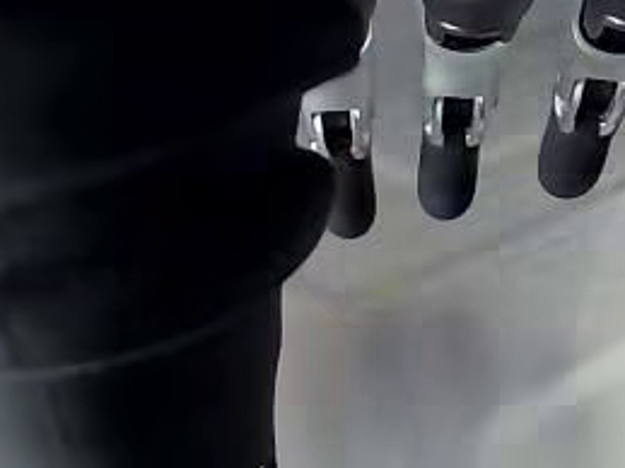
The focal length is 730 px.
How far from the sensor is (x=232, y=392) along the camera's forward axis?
6.3cm

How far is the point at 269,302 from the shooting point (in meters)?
0.061

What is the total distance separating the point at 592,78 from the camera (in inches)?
6.19

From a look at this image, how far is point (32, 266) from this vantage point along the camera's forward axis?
0.054 metres

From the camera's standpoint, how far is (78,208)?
54 millimetres
